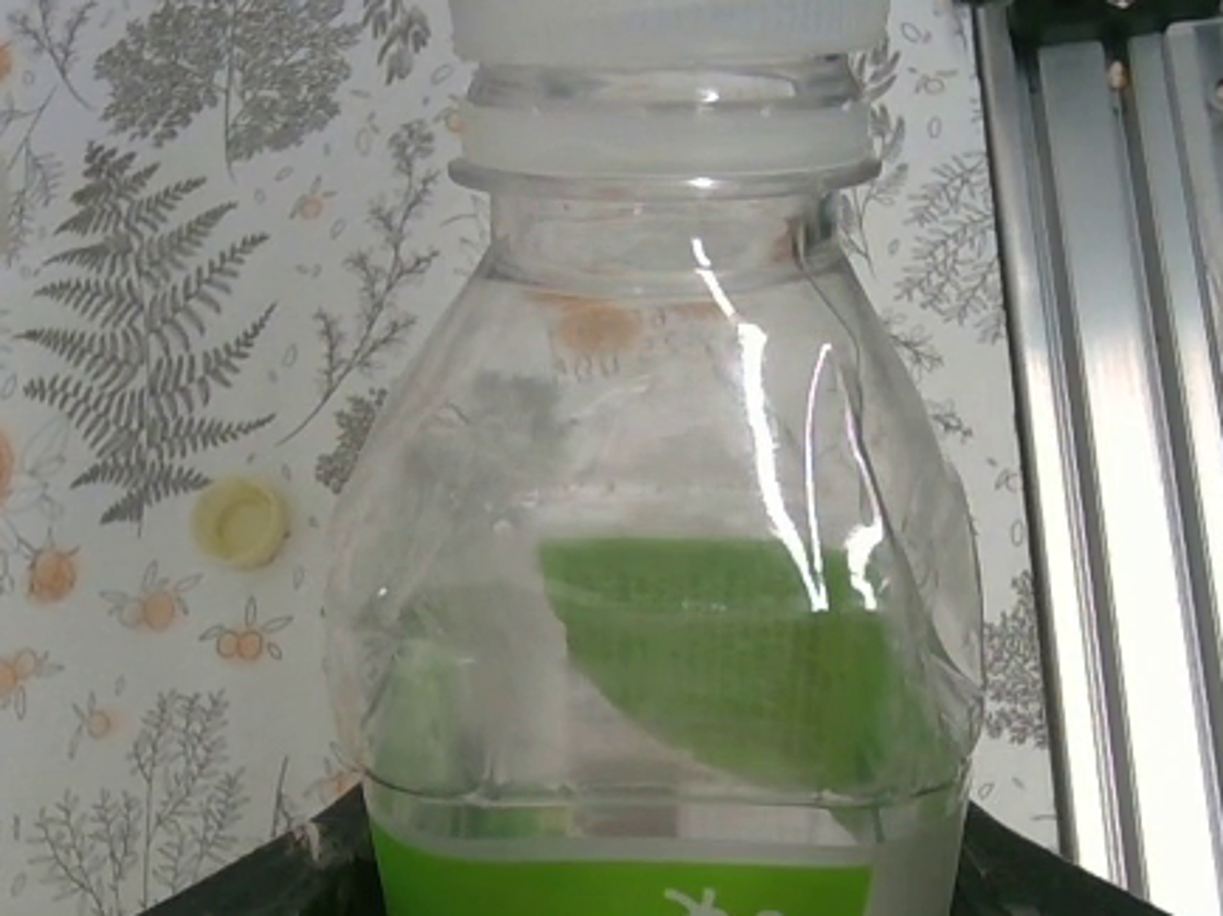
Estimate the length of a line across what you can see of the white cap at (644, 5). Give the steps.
True size ≈ 3.0 cm
Edge pixels: (452, 5), (889, 5)
Apparent size = 889 − 452 = 437 px
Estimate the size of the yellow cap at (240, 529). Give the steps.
True size ≈ 3.2 cm
Edge pixels: (240, 477), (240, 567)
Apparent size = 567 − 477 = 90 px
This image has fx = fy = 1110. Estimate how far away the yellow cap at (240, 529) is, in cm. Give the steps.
Distance = focal length × true size / apparent size = 1110 × 3.2 / 90 = 39.5 cm
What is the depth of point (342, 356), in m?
0.389
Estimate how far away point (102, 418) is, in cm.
39.6
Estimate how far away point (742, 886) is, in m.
0.084
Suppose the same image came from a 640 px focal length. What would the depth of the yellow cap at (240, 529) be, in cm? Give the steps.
Distance = focal length × true size / apparent size = 640 × 3.2 / 90 = 22.8 cm
